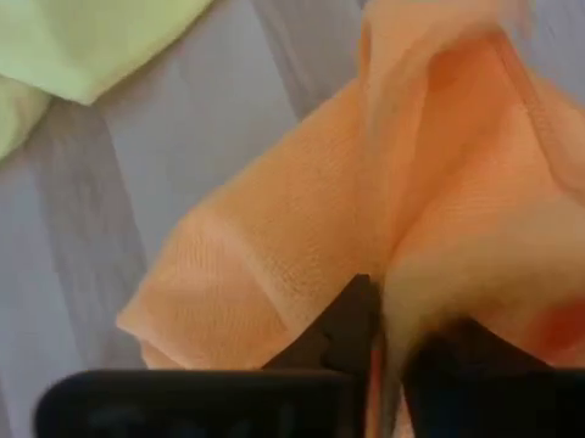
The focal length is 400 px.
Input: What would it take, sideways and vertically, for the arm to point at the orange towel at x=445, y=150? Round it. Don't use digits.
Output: Two centimetres to the right and three centimetres up.
